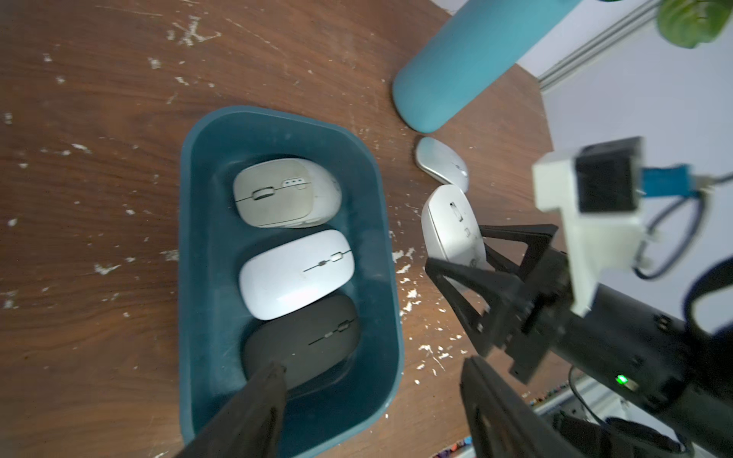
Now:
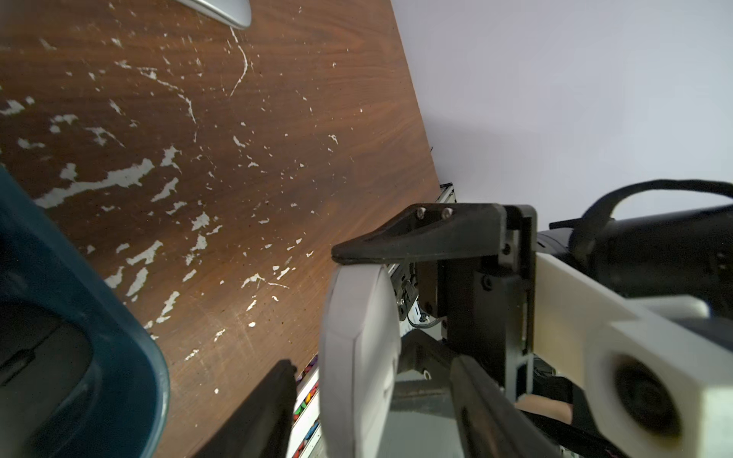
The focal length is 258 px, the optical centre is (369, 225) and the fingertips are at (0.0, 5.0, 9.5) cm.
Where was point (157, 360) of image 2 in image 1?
[402, 354]
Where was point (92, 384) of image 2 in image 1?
[352, 358]
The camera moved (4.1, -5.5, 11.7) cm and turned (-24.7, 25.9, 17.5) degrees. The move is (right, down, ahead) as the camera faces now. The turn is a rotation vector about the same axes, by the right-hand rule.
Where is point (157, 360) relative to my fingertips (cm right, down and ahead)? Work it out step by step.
Match in image 1: (402, 354)
Lens distortion: small
With the camera's turn undone = (402, 354) rotated by (24.7, -25.9, -17.5) degrees = (304, 238)
Parallax in x = 304 - 157 = 147 px
Pixels from centre = 304 - 369 = -65 px
Depth = (focal length · move right - pixels from centre · move ahead) / parallax = (258 · 4.1 - (-65) · 11.7) / 147 = (1057.8 - (-760.5)) / 147 = 1818.3 / 147 = 12.4 cm
Right of the camera ≈ -10.2 cm
Down from the camera ≈ 6.1 cm
Offset = (right, down, depth) - fingertips = (-10.2, 6.1, 12.4) - (0.0, 5.0, 9.5) = (-10.2, 1.1, 2.9) cm
Between the fingers? no
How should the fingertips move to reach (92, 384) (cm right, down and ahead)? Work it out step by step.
Match in image 1: (352, 358)
Lens distortion: small
With the camera's turn undone = (352, 358) rotated by (24.7, -25.9, -17.5) degrees = (259, 260)
Parallax in x = 259 - 92 = 167 px
Pixels from centre = 259 - 369 = -110 px
Depth = (focal length · move right - pixels from centre · move ahead) / parallax = (258 · 4.1 - (-110) · 11.7) / 167 = (1057.8 - (-1287)) / 167 = 2344.8 / 167 = 14.0 cm
Right of the camera ≈ -15.1 cm
Down from the camera ≈ 8.1 cm
Offset = (right, down, depth) - fingertips = (-15.1, 8.1, 14.0) - (0.0, 5.0, 9.5) = (-15.1, 3.1, 4.5) cm
Between the fingers? no
